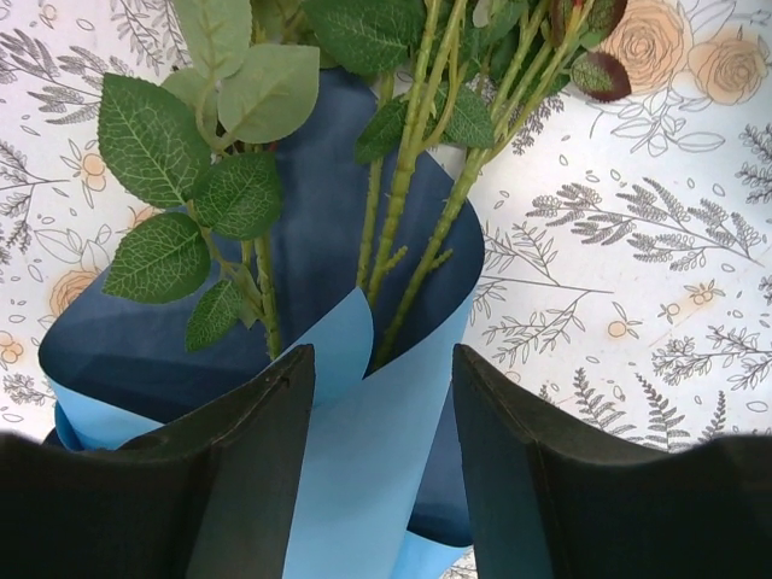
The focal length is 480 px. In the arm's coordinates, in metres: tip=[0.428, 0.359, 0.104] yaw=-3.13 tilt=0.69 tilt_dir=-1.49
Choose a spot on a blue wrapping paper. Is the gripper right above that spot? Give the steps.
Blue wrapping paper: at (122, 373)
Spot straight below the gripper: (393, 307)
Error right in the picture ≈ -0.122 m
Error up in the picture ≈ -0.028 m
Picture right, in the arm's axes = (cos(yaw), sin(yaw)) = (cos(-3.13), sin(-3.13)) = (-1.000, -0.012)
Picture up, in the arm's axes = (-sin(yaw), cos(yaw)) = (0.012, -1.000)
Move = error right * picture right + error up * picture up = -0.122 * (-1.000, -0.012) + (-0.028) * (0.012, -1.000) = (0.122, 0.029) m
Target = tip + move = (0.428, 0.359) + (0.122, 0.029) = (0.550, 0.388) m
Length of the move = sqrt(0.122^2 + 0.029^2) = 0.125 m
Lined up (within 0.02 m)? 0.125 >= 0.02, so no
